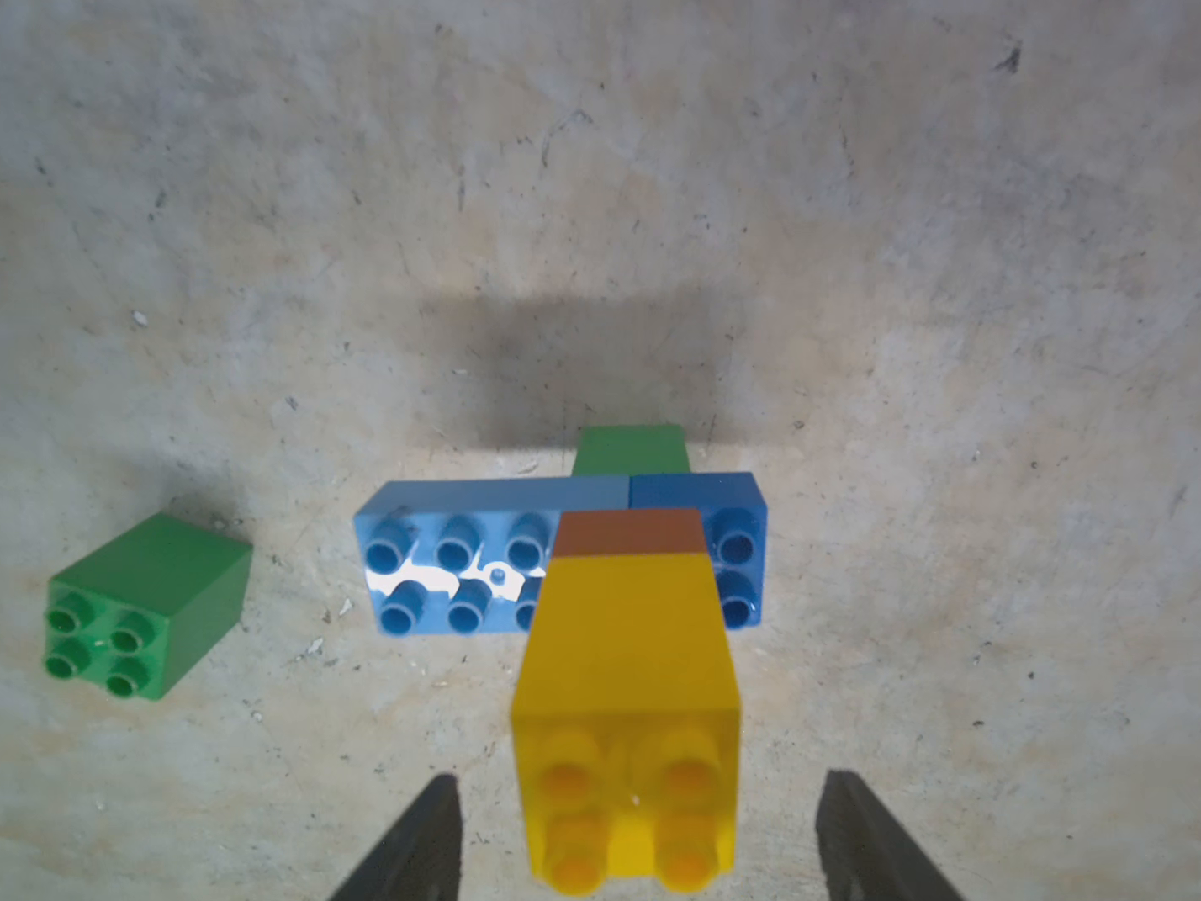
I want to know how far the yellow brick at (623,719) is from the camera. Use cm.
about 7.9 centimeters
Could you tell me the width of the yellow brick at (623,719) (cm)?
about 3.2 centimeters
